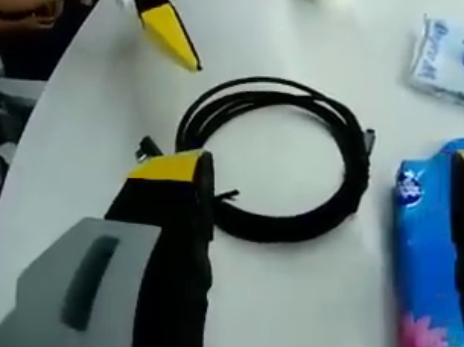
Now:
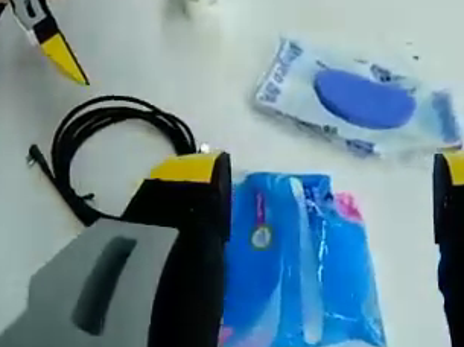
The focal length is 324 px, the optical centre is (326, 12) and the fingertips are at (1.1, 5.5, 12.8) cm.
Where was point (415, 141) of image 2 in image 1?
out of view
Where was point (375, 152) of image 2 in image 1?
out of view
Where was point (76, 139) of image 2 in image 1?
[207, 127]
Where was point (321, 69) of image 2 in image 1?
out of view
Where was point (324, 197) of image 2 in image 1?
out of view
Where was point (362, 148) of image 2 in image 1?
out of view
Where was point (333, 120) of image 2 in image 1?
out of view
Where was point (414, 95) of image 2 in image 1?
out of view
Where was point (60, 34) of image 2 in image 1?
[171, 6]
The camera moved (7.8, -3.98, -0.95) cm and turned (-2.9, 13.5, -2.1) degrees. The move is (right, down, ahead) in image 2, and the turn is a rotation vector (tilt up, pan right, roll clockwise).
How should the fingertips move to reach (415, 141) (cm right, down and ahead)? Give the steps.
Same point in image 1: out of view, so can't triangulate
Estimated depth ≈ 28.3 cm
Right of the camera ≈ 8.4 cm
Down from the camera ≈ 12.3 cm
Offset = (right, down, depth) − fingertips = (8.4, 12.3, 28.3) − (1.1, 5.5, 12.8) = (7.3, 6.8, 15.5) cm
Would the fingertips close on that exact spot? no
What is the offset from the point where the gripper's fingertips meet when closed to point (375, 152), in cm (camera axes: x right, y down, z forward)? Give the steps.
Same point in image 1: out of view, so can't triangulate
Estimated depth ≈ 28.0 cm
Right of the camera ≈ 4.5 cm
Down from the camera ≈ 13.1 cm
Offset = (right, down, depth) − fingertips = (4.5, 13.1, 28.0) − (1.1, 5.5, 12.8) = (3.4, 7.6, 15.2) cm
Would the fingertips close on that exact spot? no
